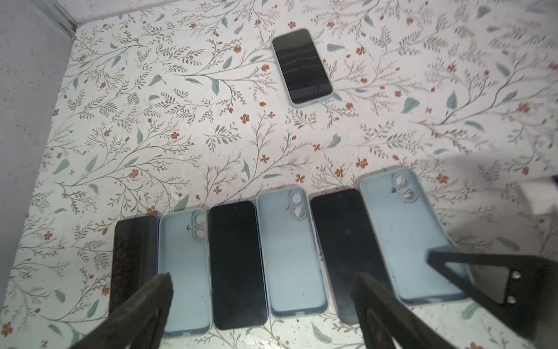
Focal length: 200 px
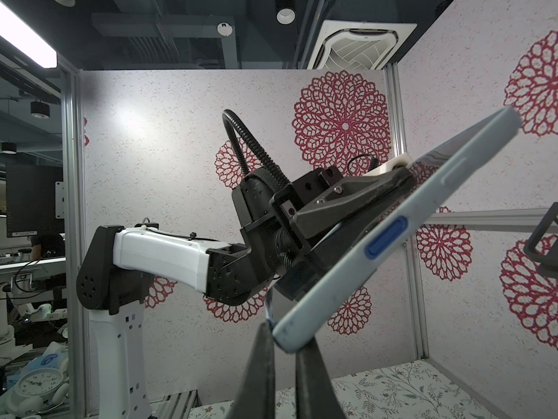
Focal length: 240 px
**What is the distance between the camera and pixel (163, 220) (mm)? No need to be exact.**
740 millimetres

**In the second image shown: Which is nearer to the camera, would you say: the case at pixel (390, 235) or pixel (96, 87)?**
the case at pixel (390, 235)

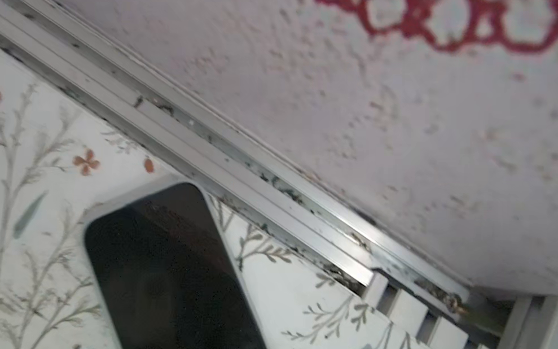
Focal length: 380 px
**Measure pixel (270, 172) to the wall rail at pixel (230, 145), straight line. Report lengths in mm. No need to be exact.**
35 millimetres

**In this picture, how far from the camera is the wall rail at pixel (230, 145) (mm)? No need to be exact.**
284 millimetres

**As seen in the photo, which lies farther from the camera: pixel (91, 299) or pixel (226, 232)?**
pixel (226, 232)

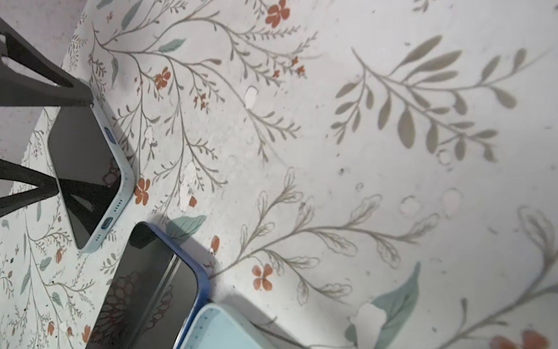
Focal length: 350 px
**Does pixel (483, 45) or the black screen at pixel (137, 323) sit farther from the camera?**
the black screen at pixel (137, 323)

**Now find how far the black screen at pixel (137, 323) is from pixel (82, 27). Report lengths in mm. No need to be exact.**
300 millimetres

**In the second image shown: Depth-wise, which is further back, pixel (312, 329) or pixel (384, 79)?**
pixel (384, 79)

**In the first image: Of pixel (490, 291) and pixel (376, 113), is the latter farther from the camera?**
yes

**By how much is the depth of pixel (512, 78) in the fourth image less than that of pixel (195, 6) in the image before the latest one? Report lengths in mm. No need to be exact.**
84 millimetres

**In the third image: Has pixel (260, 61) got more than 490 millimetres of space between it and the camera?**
no

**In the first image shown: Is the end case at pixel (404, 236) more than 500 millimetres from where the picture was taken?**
no

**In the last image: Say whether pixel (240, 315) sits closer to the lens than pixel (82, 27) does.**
yes

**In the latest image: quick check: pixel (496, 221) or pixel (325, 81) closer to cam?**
pixel (496, 221)

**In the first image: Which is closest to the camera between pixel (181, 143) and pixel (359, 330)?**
pixel (359, 330)

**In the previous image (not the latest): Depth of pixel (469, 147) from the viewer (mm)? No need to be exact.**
213 millimetres

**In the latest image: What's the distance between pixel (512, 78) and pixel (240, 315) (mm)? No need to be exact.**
126 millimetres

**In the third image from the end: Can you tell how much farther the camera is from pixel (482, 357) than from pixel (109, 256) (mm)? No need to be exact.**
217 millimetres

